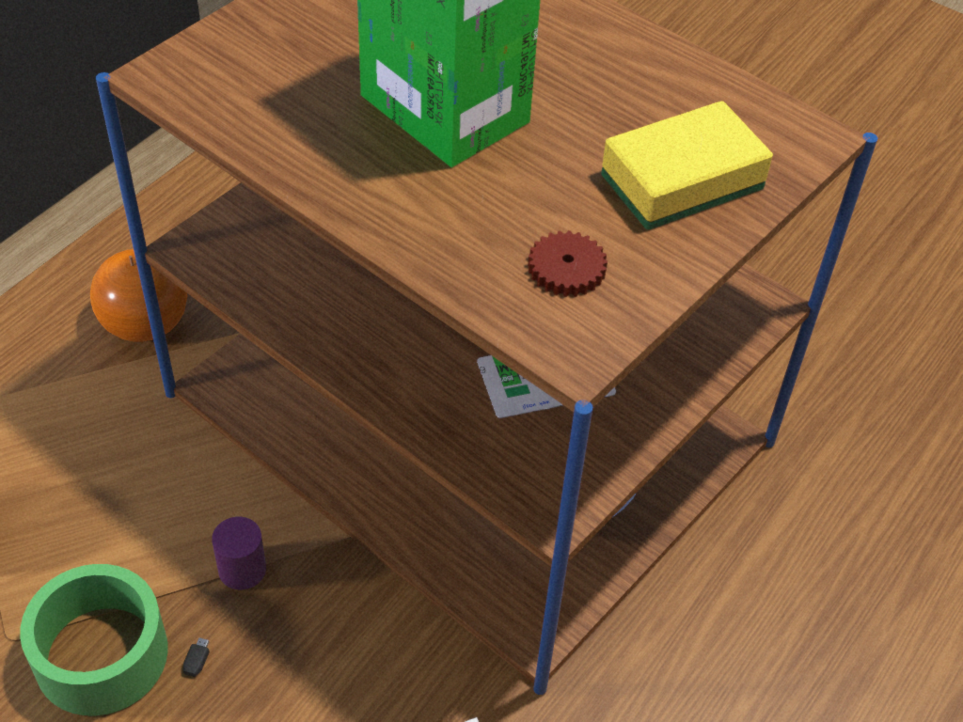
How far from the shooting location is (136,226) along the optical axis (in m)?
1.008

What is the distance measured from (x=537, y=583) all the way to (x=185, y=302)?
0.390 meters

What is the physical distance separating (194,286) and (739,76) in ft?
1.351

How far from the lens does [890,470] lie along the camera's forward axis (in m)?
1.146

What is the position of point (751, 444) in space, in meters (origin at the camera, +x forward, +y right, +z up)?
(1.143, 0.221, -0.068)

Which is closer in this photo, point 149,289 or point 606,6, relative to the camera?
point 606,6

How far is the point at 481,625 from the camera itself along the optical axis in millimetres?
1028

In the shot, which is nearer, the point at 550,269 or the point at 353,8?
the point at 550,269

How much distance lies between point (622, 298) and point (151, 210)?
0.643m

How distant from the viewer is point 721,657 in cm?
103.2

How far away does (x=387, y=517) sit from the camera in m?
1.085

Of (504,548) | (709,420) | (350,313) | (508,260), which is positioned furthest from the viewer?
(709,420)

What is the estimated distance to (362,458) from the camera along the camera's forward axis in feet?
3.673

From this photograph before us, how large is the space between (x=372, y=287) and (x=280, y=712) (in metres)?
0.311

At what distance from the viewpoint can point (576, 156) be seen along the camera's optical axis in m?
0.878

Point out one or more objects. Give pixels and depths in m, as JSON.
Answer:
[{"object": "sponge", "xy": [686, 164], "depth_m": 0.833}]

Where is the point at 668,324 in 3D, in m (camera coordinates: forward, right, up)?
(0.791, 0.106, 0.020)

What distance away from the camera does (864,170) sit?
916 millimetres
